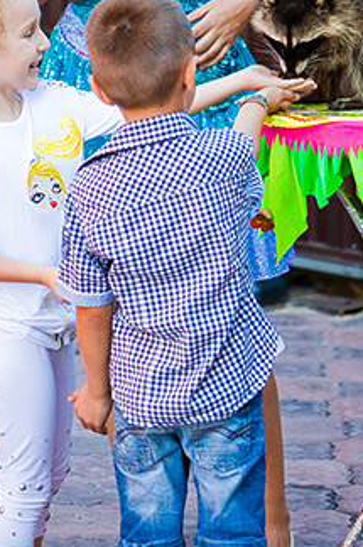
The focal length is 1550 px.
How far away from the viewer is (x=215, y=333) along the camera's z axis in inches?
102

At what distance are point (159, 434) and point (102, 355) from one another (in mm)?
172

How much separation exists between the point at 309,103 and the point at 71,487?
1465 mm

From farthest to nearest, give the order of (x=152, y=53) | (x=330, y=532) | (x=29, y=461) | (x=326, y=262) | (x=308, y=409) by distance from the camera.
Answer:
(x=326, y=262), (x=308, y=409), (x=330, y=532), (x=29, y=461), (x=152, y=53)

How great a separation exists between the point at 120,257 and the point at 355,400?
242 centimetres

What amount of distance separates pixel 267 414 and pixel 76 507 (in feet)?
2.80

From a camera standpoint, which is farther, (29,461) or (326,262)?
(326,262)

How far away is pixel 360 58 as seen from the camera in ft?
10.6

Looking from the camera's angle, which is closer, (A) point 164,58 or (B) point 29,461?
(A) point 164,58

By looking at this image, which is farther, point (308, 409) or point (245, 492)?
point (308, 409)

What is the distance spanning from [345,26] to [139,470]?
1059 mm

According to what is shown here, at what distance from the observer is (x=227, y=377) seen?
2609 mm

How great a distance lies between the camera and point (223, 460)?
8.73 feet

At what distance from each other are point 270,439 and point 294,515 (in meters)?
0.59

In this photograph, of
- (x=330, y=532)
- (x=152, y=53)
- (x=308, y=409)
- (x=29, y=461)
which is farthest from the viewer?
(x=308, y=409)

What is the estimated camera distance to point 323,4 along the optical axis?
10.4 ft

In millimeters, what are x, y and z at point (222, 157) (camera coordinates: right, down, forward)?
(68, -193, 2587)

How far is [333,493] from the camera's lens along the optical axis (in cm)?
415

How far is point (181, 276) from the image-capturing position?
102 inches

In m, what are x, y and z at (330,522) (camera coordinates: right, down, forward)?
(0.38, 0.63, 3.97)

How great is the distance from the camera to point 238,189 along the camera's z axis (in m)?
2.62

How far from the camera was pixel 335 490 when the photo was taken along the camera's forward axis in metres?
4.17

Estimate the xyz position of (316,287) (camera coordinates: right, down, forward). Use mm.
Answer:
(542, 58, 6220)
